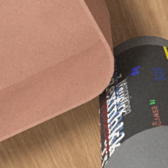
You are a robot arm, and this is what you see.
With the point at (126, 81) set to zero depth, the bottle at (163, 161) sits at -6.8 centimeters.
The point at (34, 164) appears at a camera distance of 37.7 centimeters.
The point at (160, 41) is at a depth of 31.5 centimeters.
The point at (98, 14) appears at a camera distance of 26.2 centimeters.
